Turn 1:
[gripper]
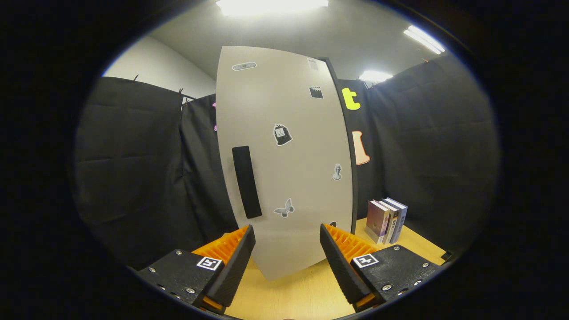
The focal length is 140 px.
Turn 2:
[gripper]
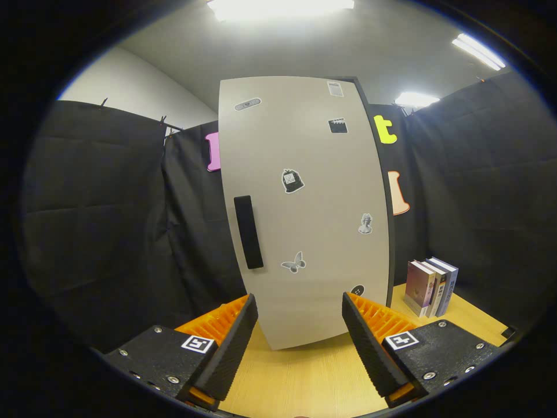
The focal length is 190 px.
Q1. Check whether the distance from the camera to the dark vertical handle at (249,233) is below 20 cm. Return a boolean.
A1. False

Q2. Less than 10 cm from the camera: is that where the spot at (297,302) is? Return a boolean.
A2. False

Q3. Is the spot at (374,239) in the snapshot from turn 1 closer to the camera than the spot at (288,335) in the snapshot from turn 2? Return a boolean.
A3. False

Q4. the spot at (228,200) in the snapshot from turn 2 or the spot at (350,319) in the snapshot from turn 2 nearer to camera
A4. The spot at (350,319) in the snapshot from turn 2

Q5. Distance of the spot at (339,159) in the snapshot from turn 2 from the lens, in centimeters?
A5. 32.0 cm

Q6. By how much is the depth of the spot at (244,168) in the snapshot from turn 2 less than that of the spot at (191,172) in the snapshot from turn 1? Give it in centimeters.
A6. 54.3 cm

